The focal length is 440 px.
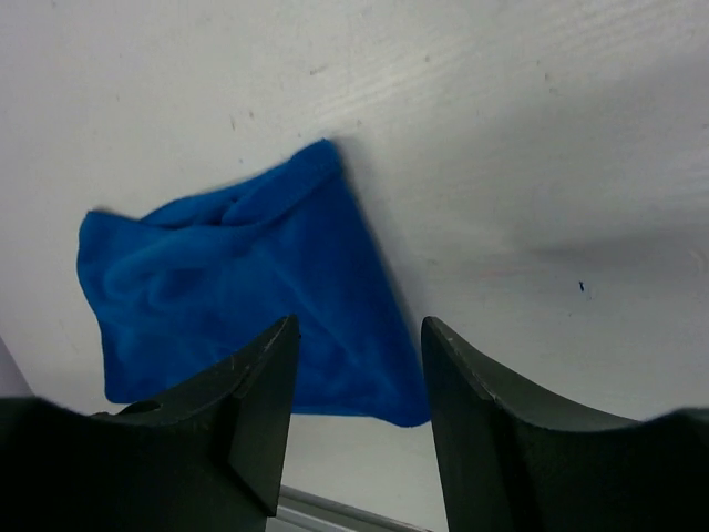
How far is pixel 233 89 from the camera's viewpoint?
22.0 cm

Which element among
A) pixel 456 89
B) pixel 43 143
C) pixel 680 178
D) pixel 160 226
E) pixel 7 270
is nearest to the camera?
pixel 680 178

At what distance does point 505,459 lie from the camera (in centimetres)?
6.3

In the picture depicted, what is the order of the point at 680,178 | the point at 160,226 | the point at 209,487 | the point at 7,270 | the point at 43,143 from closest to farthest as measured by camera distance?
the point at 209,487, the point at 680,178, the point at 160,226, the point at 43,143, the point at 7,270

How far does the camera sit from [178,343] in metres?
0.321

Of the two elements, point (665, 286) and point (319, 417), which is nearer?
point (665, 286)

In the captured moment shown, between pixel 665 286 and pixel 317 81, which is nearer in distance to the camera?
pixel 665 286

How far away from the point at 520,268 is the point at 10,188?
47.8cm

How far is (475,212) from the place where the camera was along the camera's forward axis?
17.8cm

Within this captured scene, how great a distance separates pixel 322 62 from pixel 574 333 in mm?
155

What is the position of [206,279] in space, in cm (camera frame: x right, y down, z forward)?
(-9.7, 0.4, 26.9)

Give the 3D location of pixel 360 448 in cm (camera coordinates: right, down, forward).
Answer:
(-0.2, 11.3, 27.9)

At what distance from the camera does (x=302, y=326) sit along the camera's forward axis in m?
0.243

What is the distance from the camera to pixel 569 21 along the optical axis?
13.6 cm

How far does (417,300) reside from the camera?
0.211 meters

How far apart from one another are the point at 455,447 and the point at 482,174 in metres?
0.110

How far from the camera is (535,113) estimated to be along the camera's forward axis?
15.2cm

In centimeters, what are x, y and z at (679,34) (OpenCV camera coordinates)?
(9.1, -6.9, 12.4)

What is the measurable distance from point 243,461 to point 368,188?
0.143 metres

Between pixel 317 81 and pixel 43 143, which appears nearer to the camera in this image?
pixel 317 81

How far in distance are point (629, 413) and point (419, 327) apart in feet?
0.314

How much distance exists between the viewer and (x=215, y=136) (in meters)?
0.240

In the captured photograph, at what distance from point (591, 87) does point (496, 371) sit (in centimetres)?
10.4
